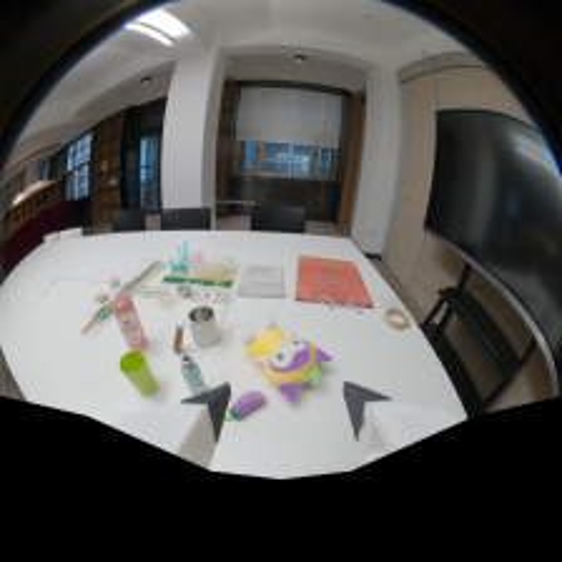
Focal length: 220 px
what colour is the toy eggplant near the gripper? it's purple with a green stem.
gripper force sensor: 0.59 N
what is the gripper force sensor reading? the gripper force sensor reads 0.59 N.
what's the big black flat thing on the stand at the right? it's a large screen, like a tv or display.
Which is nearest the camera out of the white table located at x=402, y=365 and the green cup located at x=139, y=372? The green cup.
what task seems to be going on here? picking up tabletop objects
